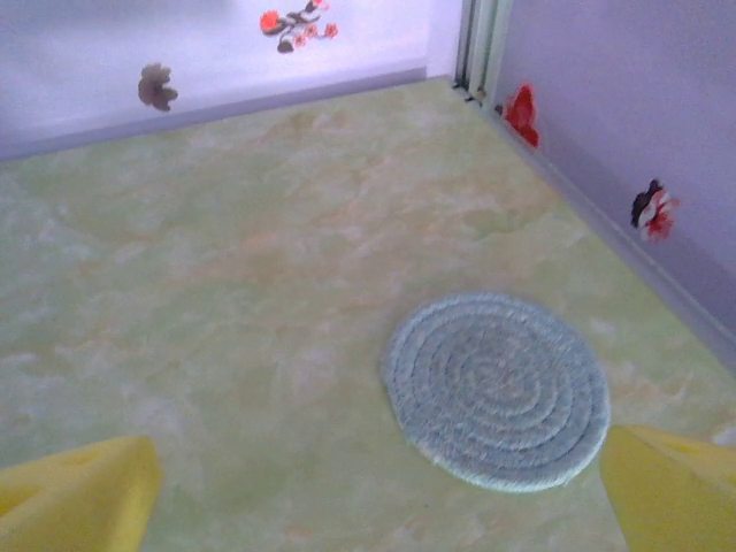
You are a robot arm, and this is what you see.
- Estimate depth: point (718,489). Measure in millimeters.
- 64 mm
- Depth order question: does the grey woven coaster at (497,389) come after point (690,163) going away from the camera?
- no
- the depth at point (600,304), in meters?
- 0.255 m
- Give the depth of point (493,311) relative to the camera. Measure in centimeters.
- 25.1 cm
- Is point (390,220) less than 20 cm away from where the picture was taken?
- no
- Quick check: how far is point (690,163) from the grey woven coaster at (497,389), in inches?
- 8.3 in
